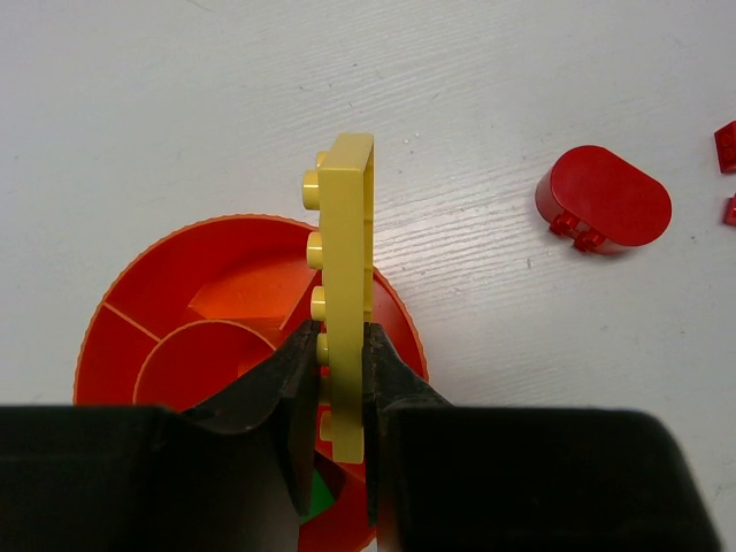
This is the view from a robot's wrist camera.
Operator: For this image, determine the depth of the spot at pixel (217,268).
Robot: 24.1 centimetres
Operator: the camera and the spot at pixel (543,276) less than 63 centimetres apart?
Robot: yes
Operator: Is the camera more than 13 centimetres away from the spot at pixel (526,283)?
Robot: yes
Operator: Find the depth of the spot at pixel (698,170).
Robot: 25.5 centimetres
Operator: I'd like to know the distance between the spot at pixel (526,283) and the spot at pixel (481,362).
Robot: 5.3 centimetres
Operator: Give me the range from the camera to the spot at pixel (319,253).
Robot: 11.3 centimetres
